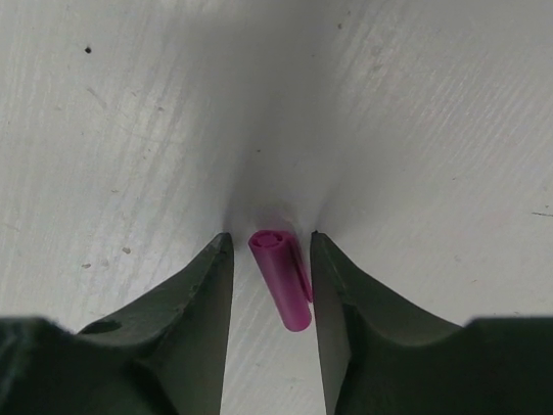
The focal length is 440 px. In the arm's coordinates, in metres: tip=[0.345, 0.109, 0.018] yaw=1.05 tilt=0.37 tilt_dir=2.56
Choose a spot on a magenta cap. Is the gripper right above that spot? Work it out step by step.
Magenta cap: pixel (274, 245)
Spot straight below the gripper: (273, 238)
Offset right in the picture ≈ 0.000 m
Offset up in the picture ≈ 0.001 m
Picture right, in the arm's axes = (cos(yaw), sin(yaw)) = (cos(1.05), sin(1.05)) = (0.498, 0.867)
Picture up, in the arm's axes = (-sin(yaw), cos(yaw)) = (-0.867, 0.498)
Move = offset right * picture right + offset up * picture up = 0.000 * (0.498, 0.867) + 0.001 * (-0.867, 0.498) = (-0.001, 0.000) m
Goal = tip + move = (0.345, 0.109) + (-0.001, 0.000) = (0.344, 0.109) m
Length of the move = sqrt((-0.001)^2 + 0.000^2) = 0.001 m
Lined up (within 0.02 m)? 0.001 < 0.02, so yes
